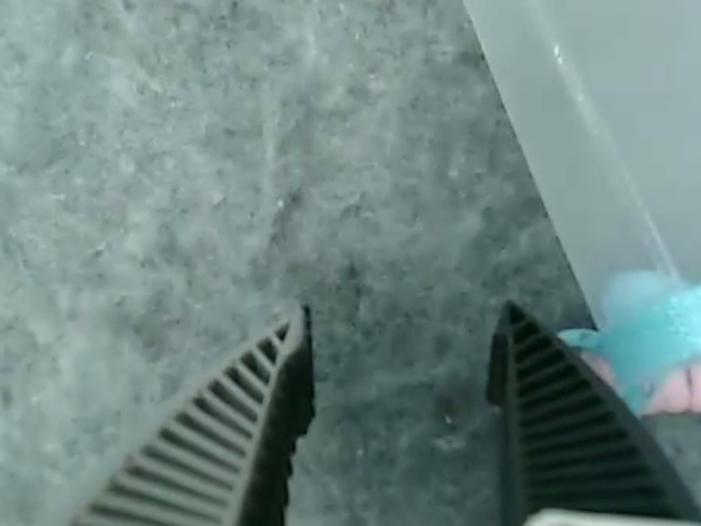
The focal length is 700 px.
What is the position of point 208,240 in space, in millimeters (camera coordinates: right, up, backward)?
(-30, 5, -149)

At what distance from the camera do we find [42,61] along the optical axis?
16.5cm

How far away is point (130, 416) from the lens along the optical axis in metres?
0.142

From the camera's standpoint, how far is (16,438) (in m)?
0.145

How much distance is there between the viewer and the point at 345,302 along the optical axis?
0.464ft

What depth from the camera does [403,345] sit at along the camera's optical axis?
138mm

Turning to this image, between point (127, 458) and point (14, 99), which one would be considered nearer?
point (127, 458)

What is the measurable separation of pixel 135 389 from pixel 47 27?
0.089m

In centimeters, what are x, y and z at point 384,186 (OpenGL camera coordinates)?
(0.7, 1.6, -14.7)

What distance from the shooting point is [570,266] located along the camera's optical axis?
13.9cm

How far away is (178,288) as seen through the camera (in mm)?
147

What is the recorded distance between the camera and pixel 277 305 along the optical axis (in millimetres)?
143

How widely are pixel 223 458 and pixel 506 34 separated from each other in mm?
104

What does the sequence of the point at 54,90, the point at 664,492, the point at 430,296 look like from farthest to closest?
the point at 54,90 → the point at 430,296 → the point at 664,492

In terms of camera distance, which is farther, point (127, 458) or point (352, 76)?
point (352, 76)

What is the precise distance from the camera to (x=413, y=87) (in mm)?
151

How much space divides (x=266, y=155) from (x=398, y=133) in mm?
29

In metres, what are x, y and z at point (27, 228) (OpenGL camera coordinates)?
(-0.069, 0.008, -0.155)

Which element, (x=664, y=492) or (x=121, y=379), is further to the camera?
(x=121, y=379)

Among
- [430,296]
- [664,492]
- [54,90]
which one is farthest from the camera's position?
[54,90]

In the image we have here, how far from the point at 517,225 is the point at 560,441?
58mm

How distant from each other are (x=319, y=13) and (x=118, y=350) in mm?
86

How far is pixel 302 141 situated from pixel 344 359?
48 mm
